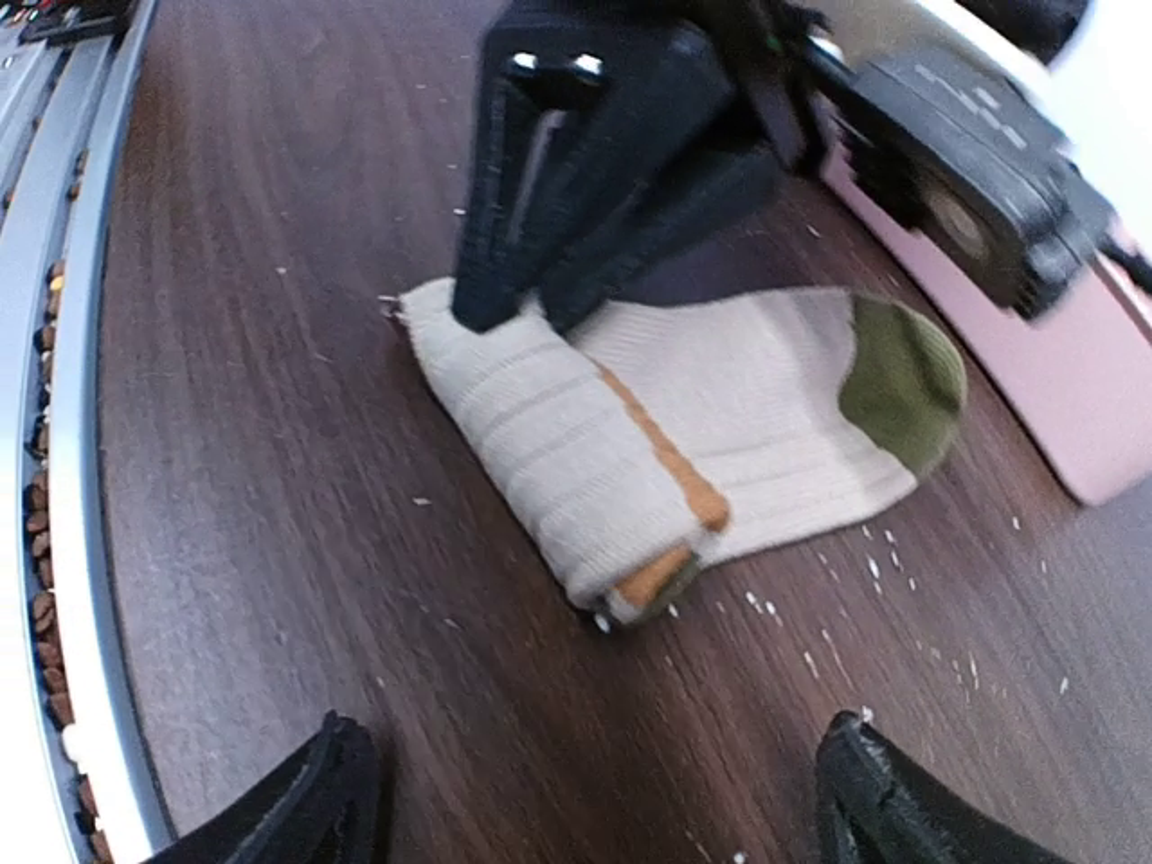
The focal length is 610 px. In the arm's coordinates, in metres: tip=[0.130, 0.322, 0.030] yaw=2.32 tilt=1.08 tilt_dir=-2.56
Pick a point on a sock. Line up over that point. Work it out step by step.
Sock: at (661, 445)
Spot straight below the gripper: (560, 767)
Error right in the picture ≈ 0.013 m
Error up in the picture ≈ 0.059 m
Picture right, in the arm's axes = (cos(yaw), sin(yaw)) = (cos(2.32), sin(2.32)) = (-0.681, 0.732)
Picture up, in the arm's axes = (-sin(yaw), cos(yaw)) = (-0.732, -0.681)
Move = error right × picture right + error up × picture up = 0.013 × (-0.681, 0.732) + 0.059 × (-0.732, -0.681) = (-0.052, -0.031) m
New position = tip + move = (0.130, 0.322) + (-0.052, -0.031) = (0.078, 0.291) m
Length of the move = √((-0.052)² + (-0.031)²) = 0.061 m
Lined up to begin with (within 0.02 m)? 0.061 ≥ 0.02, so no
